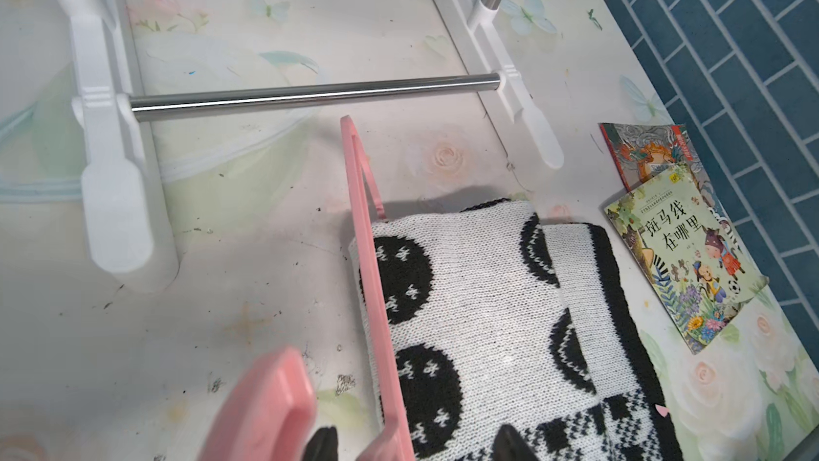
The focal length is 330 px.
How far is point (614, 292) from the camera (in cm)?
32.9
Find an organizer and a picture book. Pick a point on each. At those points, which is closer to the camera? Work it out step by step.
Organizer: at (133, 239), depth ≈ 19.9 cm
Picture book: at (687, 251), depth ≈ 41.8 cm
Comparison: 19.9 < 41.8
Closer: organizer
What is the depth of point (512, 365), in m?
0.254
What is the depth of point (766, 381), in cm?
40.2
